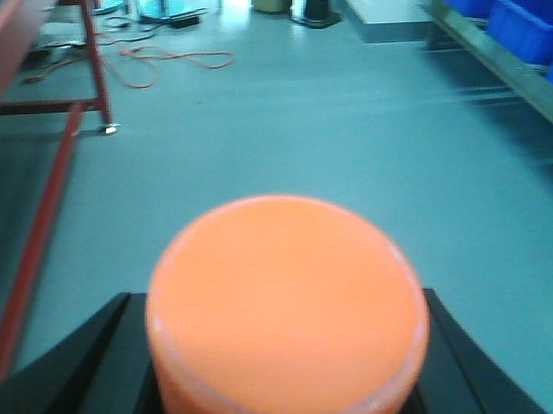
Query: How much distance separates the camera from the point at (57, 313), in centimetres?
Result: Around 137.1 cm.
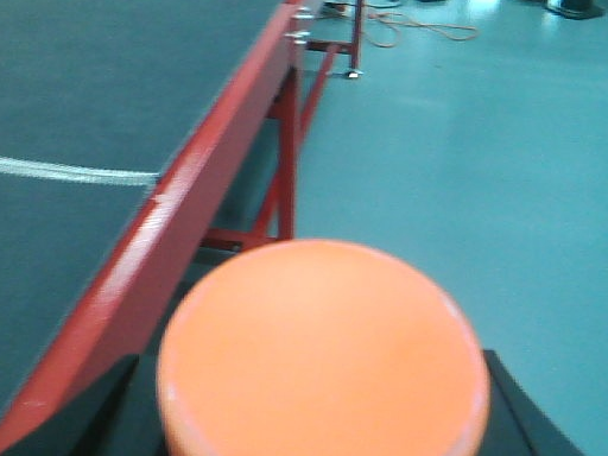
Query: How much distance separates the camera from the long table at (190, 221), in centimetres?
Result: Around 66.8 cm.
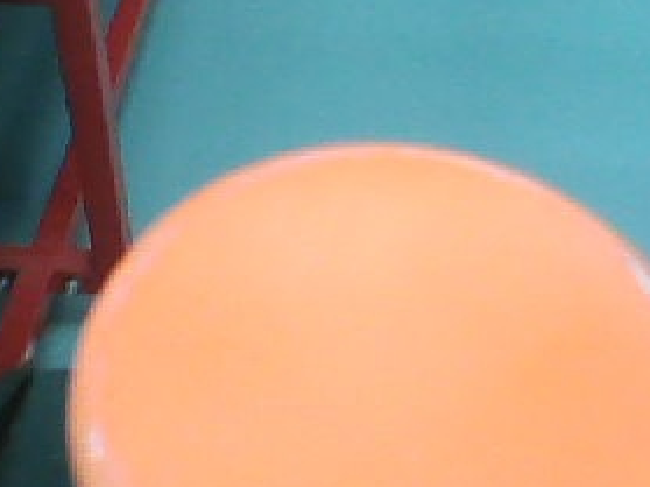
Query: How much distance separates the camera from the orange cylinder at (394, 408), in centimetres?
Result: Around 8.8 cm.
